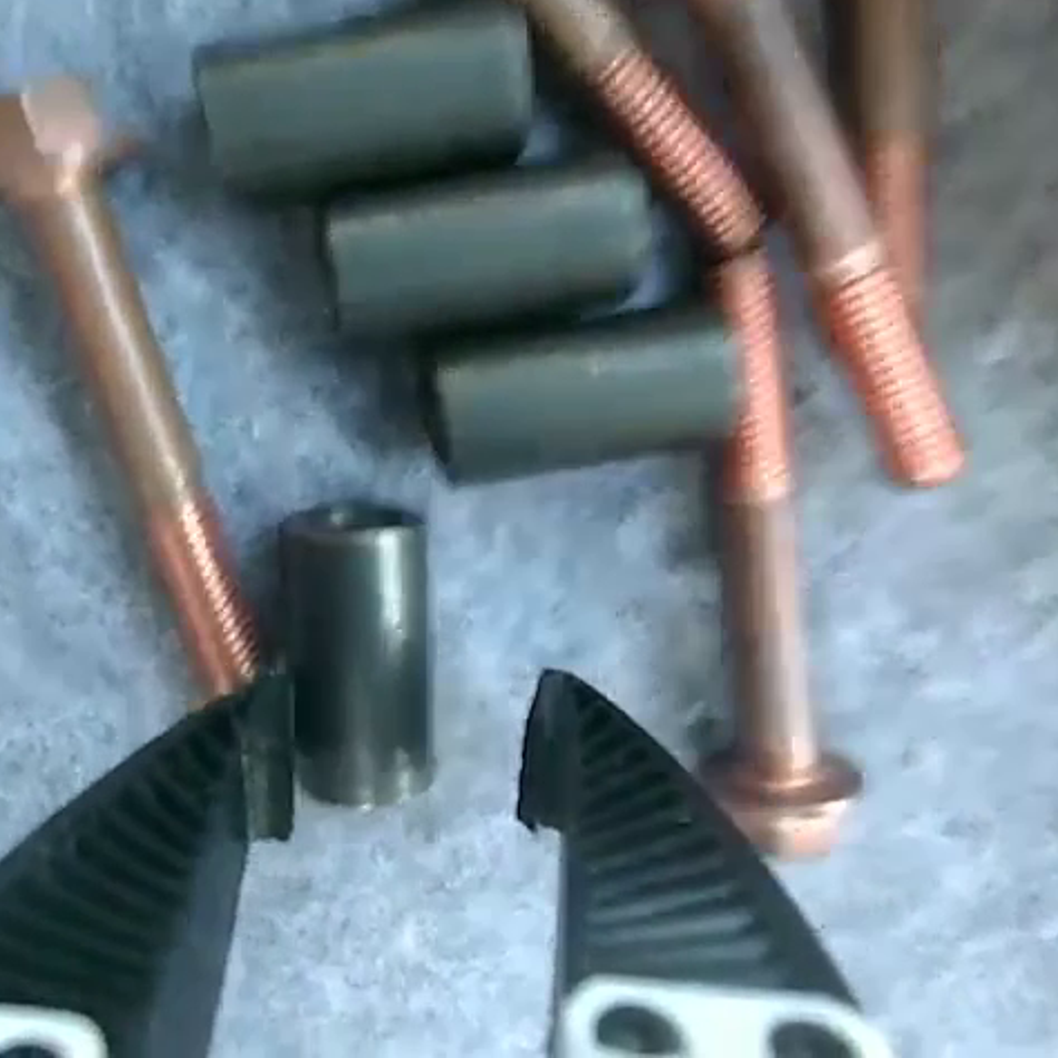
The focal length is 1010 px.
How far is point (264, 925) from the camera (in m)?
0.14
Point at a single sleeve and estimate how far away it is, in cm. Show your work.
Location: (360, 635)
Edges: (348, 503), (354, 806)
Size in the image = sqrt((354 - 348)**2 + (806 - 503)**2) = 303 px
True size ~ 3.6 cm
Depth = focal length * true size / size in the image = 1010 * 3.6 / 303 = 12.0 cm
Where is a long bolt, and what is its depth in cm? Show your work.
Location: (123, 367)
Edges: (13, 94), (240, 683)
Size in the image = sqrt((240 - 13)**2 + (683 - 94)**2) = 631 px
True size ~ 6.8 cm
Depth = focal length * true size / size in the image = 1010 * 6.8 / 631 = 10.9 cm
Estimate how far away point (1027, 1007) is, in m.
0.15
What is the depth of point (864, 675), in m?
0.14
